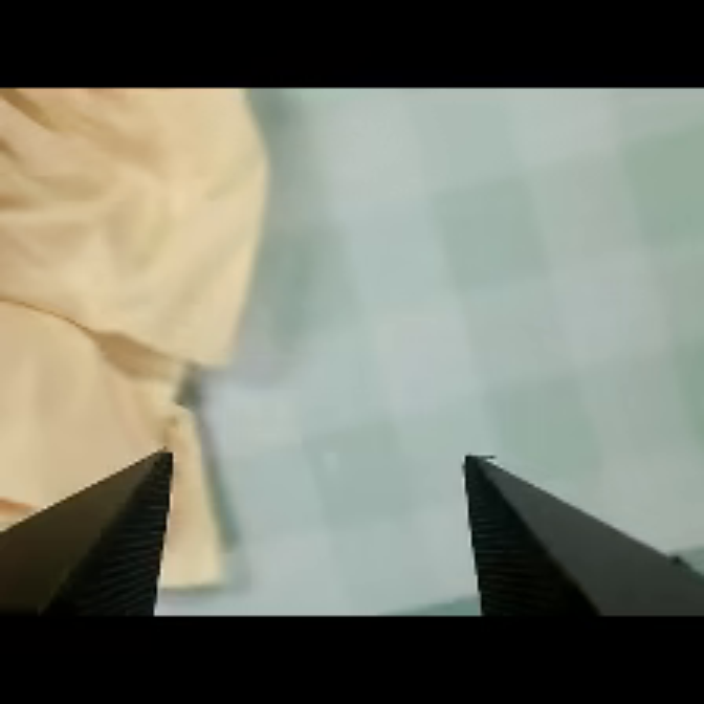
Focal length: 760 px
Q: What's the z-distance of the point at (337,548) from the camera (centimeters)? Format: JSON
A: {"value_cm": 31.5}
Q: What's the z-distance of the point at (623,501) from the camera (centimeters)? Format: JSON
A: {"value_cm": 30.6}
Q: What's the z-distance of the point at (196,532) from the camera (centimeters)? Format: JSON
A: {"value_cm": 31.8}
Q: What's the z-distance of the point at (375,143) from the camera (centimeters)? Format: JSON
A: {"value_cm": 29.6}
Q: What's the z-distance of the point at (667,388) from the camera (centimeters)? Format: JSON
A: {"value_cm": 30.0}
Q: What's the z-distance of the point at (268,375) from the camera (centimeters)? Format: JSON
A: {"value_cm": 30.9}
